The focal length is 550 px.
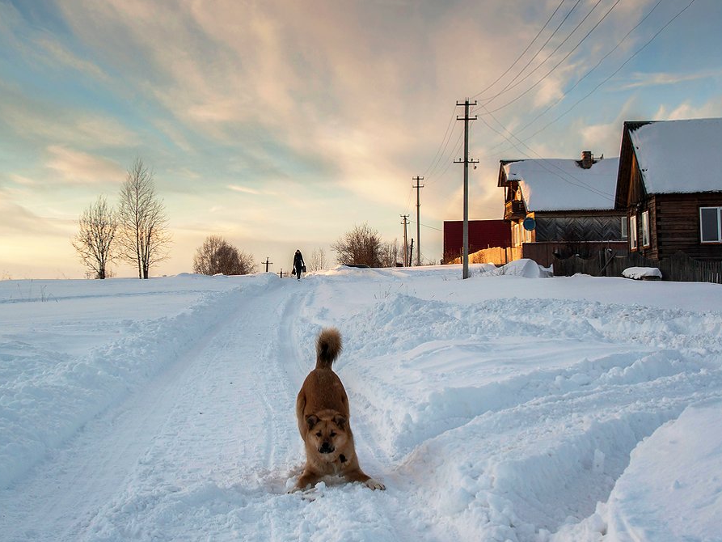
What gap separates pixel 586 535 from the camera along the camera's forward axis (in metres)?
3.64

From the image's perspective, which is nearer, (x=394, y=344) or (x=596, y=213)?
(x=394, y=344)

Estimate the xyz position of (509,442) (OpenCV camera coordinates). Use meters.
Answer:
(1.34, 1.56, 5.17)

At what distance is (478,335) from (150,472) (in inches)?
298

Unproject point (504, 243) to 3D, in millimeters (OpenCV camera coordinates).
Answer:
(17506, -3457, 69558)

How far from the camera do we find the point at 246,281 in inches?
1478

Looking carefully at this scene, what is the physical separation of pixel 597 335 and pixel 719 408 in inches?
285

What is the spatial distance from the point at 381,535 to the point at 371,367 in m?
5.52

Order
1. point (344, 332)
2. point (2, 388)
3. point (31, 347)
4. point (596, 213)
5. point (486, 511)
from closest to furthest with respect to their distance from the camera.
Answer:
point (486, 511) → point (2, 388) → point (31, 347) → point (344, 332) → point (596, 213)

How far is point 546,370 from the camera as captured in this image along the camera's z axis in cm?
753

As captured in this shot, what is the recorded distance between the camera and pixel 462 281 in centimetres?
2740

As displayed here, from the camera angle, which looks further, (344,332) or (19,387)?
(344,332)

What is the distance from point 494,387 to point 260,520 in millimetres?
3715

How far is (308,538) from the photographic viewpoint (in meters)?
3.73

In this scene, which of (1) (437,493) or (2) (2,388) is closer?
(1) (437,493)

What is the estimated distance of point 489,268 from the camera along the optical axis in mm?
41459

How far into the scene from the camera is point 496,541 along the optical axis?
3.81m

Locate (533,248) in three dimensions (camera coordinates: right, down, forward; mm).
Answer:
(13140, -1721, 43557)

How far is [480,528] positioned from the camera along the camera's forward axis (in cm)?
392

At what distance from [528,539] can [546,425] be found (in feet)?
6.12

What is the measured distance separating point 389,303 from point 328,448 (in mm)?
10458

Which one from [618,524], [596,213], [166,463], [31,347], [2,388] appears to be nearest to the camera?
[618,524]

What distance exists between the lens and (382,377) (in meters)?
8.43
